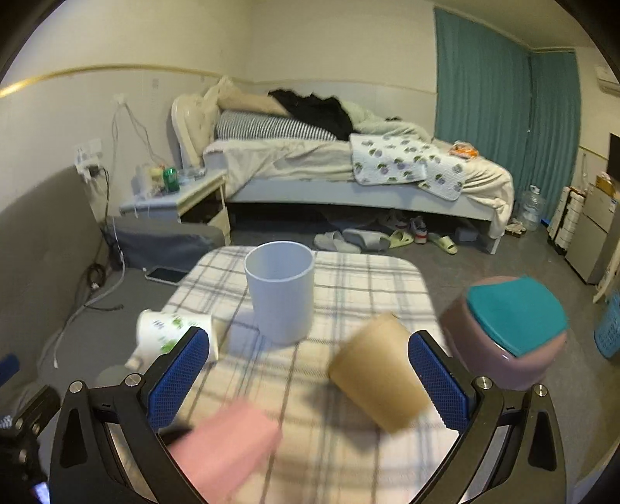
Which direction, right or left, in the image should the tan cup seen at (380, 372) be carried to place it onto the pale upright cup seen at (280, 291)?
(A) right
(B) left
(B)
If the pale upright cup seen at (280, 291) and the pink cup seen at (225, 450) were slid sideways until both sat on one line of sight from the camera, which would be hidden behind the other, the pale upright cup seen at (280, 291) or the pink cup seen at (225, 450)?
(A) the pink cup
(B) the pale upright cup
(B)
Suppose the frame were flipped horizontally; would the tan cup seen at (380, 372) then be rightward of the pale upright cup seen at (280, 291)?
(A) yes
(B) no
(B)
At a constant speed, which of the pale upright cup seen at (280, 291) or the pink cup seen at (225, 450) would the camera reach later if heading straight for it?
(A) the pale upright cup
(B) the pink cup
(A)
